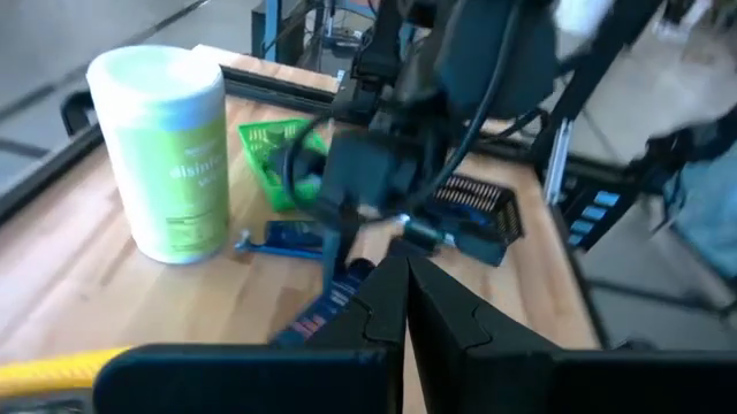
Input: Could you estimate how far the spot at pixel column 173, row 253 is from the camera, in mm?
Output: 415
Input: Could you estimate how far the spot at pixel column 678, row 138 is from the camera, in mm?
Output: 683
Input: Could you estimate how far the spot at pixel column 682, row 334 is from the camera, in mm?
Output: 1770
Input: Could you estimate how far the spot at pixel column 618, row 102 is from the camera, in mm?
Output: 3690
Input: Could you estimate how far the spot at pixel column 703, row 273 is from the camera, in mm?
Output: 2099
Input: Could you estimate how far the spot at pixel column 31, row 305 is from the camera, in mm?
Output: 365
